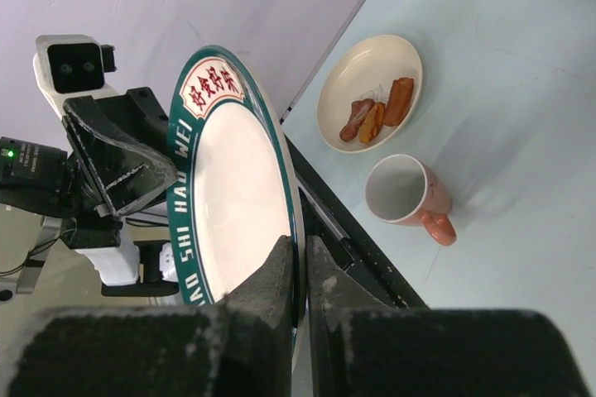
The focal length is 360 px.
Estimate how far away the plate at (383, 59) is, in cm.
54.8
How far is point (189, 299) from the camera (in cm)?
27.7
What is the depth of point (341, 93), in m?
0.628
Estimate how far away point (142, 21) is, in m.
0.573
